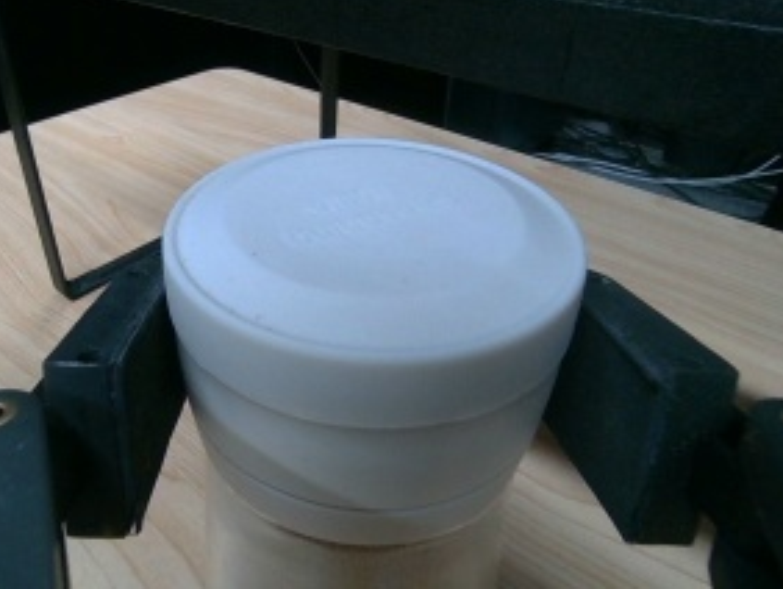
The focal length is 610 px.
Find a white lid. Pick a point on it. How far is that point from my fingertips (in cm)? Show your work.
Where the fingertips would meet: pixel (352, 302), depth ≈ 11.2 cm
White lid: pixel (376, 262), depth ≈ 7.6 cm
Forward = object depth - fingertip depth = 7.6 - 11.2 = -3.6 cm
Right of the fingertips ≈ 0.0 cm
Down from the fingertips ≈ -0.8 cm
Distance = √(forward² + right² + down²) = √((-3.6)² + 0.0² + (-0.8)²) = 3.7 cm
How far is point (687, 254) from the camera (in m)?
0.328
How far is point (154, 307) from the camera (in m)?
0.083
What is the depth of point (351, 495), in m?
0.074
